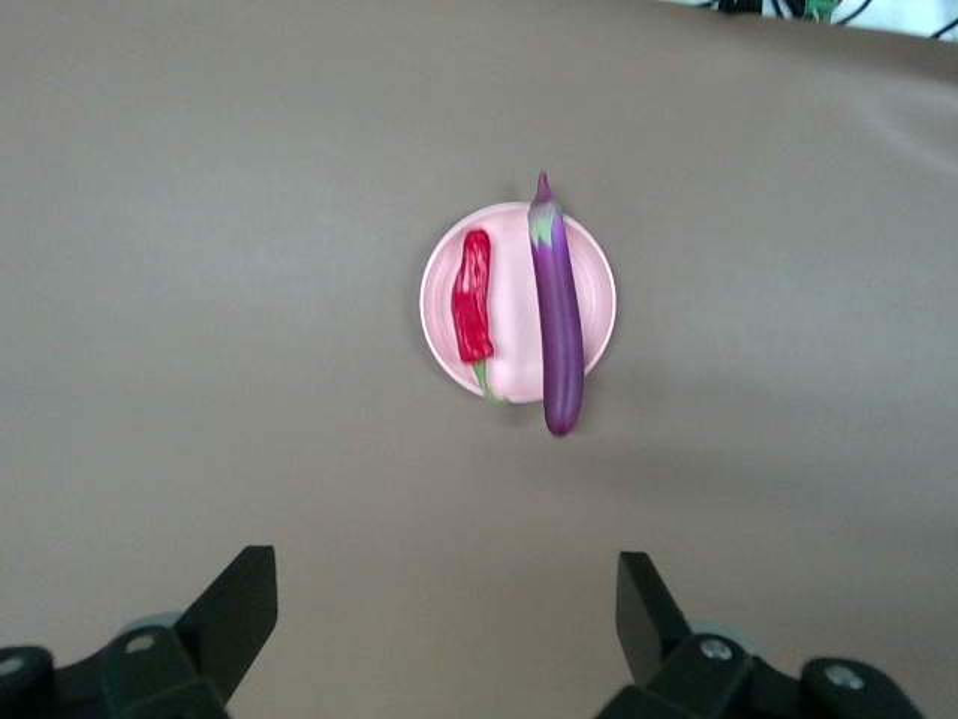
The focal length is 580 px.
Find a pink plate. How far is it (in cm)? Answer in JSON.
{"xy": [514, 366], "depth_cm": 61.3}
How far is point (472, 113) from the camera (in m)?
0.595
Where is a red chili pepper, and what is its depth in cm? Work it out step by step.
Location: (470, 291)
Edge pixels: (467, 233), (481, 387)
Span in the image = √((481 - 467)² + (387 - 233)²) = 155 px
Real span ≈ 15.5 cm
Distance from the camera = focal length × real span / span in the image = 580 × 15.5 / 155 = 58.0 cm
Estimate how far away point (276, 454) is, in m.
0.622
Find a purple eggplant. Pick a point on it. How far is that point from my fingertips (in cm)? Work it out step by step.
Where the fingertips would meet: at (447, 585), depth ≈ 16.4 cm
Purple eggplant: at (563, 358), depth ≈ 54.7 cm
Forward = object depth - fingertip depth = 54.7 - 16.4 = 38.3 cm
Right of the fingertips ≈ 8.5 cm
Down from the fingertips ≈ -6.9 cm
Total distance = √(forward² + right² + down²) = √(38.3² + 8.5² + (-6.9)²) = 39.8 cm
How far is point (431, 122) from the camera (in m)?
0.595
